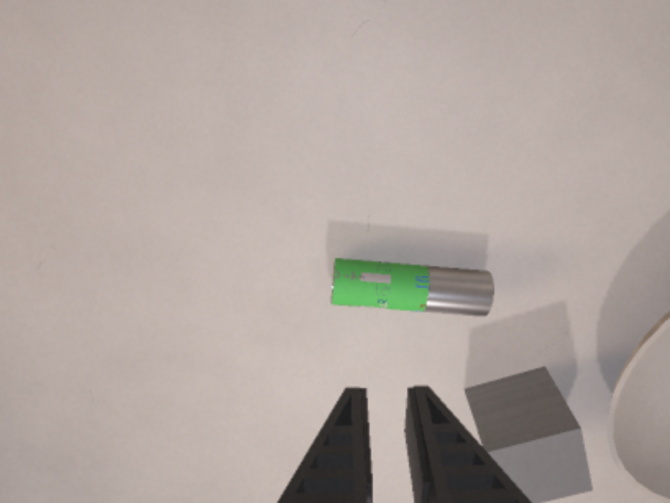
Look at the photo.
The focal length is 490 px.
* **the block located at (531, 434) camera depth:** 216 millimetres
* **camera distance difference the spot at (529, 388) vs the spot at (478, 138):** 39 millimetres
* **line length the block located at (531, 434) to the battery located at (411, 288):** 88 millimetres
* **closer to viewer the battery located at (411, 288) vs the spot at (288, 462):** the battery located at (411, 288)
